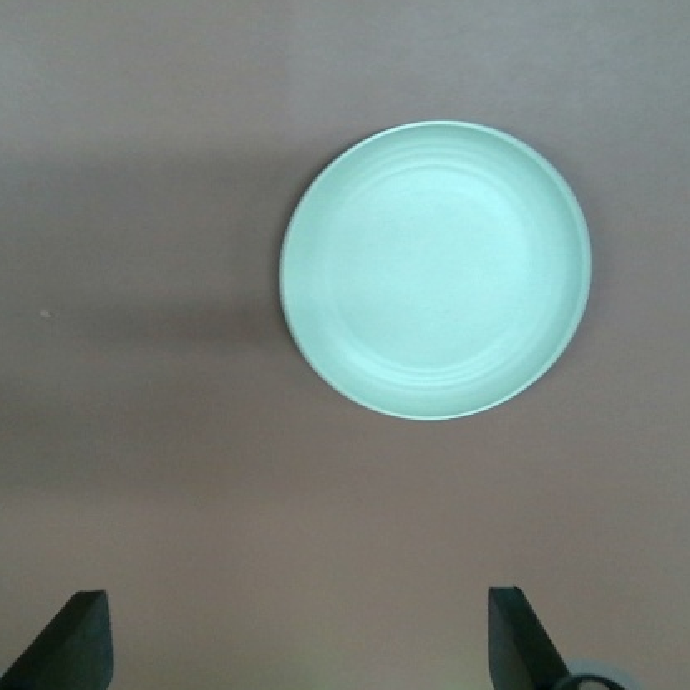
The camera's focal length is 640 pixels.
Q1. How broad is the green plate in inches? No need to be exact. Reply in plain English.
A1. 9 inches wide.

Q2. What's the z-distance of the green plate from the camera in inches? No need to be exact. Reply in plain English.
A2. Somewhere near 19 inches.

